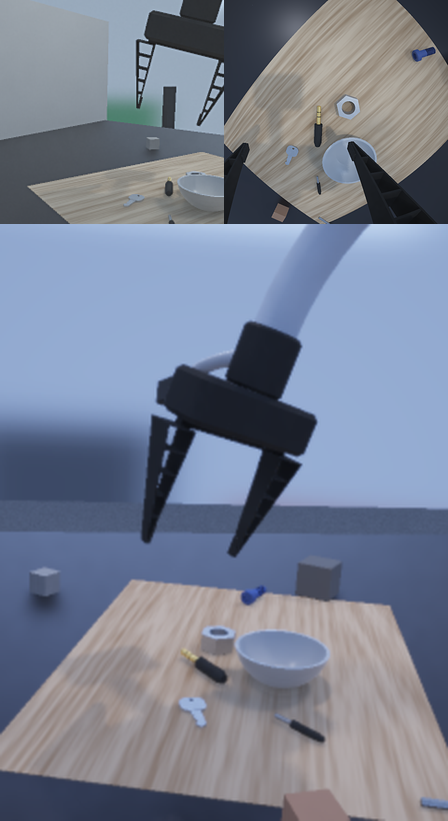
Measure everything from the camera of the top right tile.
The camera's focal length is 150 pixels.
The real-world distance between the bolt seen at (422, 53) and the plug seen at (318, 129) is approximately 8 inches.
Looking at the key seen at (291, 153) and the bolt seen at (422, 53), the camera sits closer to the bolt.
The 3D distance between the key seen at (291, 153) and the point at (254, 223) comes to 13 inches.
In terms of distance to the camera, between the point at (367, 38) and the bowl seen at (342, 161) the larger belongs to the bowl seen at (342, 161).
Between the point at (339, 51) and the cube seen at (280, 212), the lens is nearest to the point at (339, 51).
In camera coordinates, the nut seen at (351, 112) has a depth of 9 inches.
